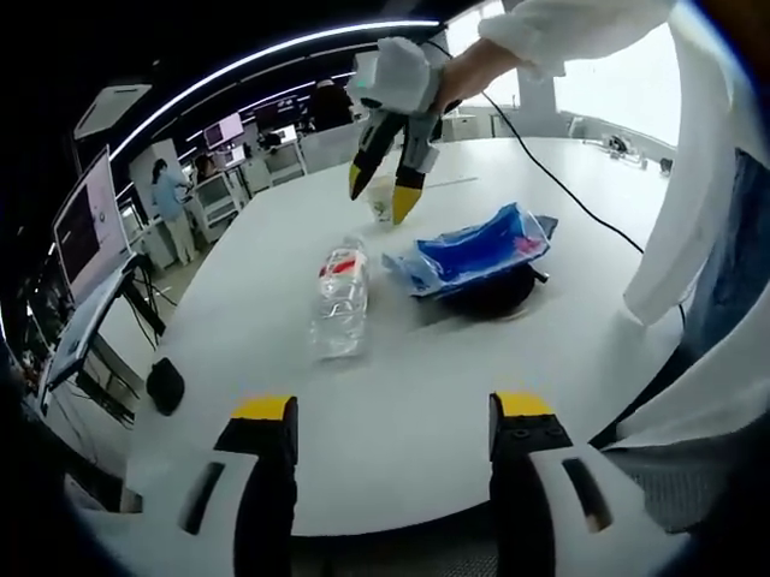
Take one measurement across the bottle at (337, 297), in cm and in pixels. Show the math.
True size ≈ 5.0 cm
Endpoints: (318, 296), (366, 300)
Apparent size = √((366 - 318)² + (300 - 296)²) = 48 px
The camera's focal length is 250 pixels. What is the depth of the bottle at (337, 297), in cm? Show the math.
Distance from the camera = focal length × true size / apparent size = 250 × 5.0 / 48 = 26.0 cm
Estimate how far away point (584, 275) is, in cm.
25.7
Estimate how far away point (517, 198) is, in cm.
45.4
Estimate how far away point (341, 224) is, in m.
0.489
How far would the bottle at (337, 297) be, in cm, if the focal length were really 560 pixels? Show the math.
Distance from the camera = focal length × true size / apparent size = 560 × 5.0 / 48 = 58.3 cm
